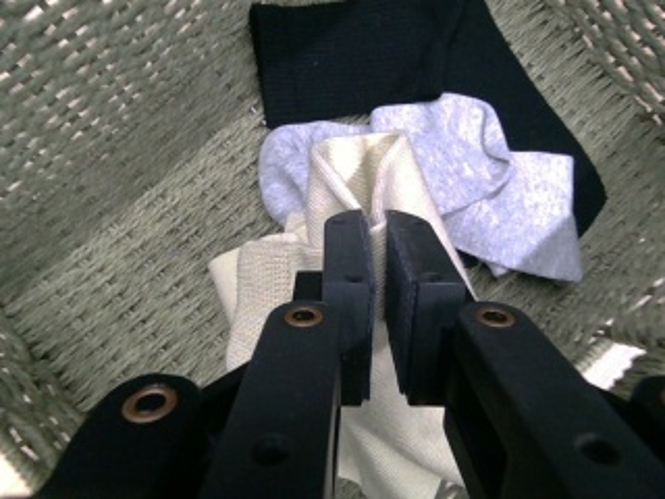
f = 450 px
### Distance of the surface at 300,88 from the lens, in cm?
Roughly 26.7 centimetres

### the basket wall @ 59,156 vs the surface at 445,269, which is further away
The basket wall @ 59,156

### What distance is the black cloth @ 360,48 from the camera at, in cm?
Roughly 27.2 centimetres

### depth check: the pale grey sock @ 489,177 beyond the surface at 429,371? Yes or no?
Yes

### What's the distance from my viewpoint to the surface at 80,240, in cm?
Roughly 26.4 centimetres

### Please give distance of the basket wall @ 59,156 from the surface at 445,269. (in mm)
Roughly 243 millimetres

